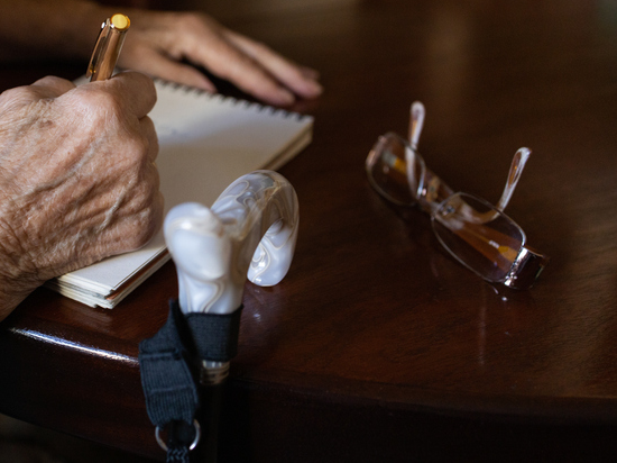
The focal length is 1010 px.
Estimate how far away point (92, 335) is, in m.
0.447
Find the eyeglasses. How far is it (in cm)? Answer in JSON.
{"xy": [456, 209], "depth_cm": 52.8}
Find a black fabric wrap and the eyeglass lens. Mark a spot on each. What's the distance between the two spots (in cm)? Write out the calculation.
Black fabric wrap: pixel (183, 361), depth ≈ 40.5 cm
Eyeglass lens: pixel (478, 235), depth ≈ 51.1 cm
Offset in the image plane ≈ 15.3 cm
Depth offset = 51.1 - 40.5 = 10.6 cm
Total distance = sqrt(offset in the image plane^2 + depth offset^2) = sqrt(15.3^2 + 10.6^2) = 18.6 cm
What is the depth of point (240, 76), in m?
0.706
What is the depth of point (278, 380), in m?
0.432
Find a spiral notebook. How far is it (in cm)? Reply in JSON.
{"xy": [183, 169], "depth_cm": 55.9}
